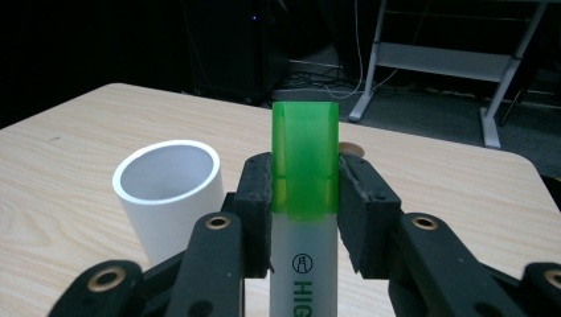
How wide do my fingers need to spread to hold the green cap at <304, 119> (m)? roughly 0.021 m
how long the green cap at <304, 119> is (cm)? roughly 3.7 cm
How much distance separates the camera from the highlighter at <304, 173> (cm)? roughly 9.0 cm
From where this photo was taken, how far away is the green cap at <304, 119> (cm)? roughly 9.0 cm
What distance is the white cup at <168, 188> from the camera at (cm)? roughly 29.1 cm
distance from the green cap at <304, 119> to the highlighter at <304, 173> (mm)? roughly 17 mm
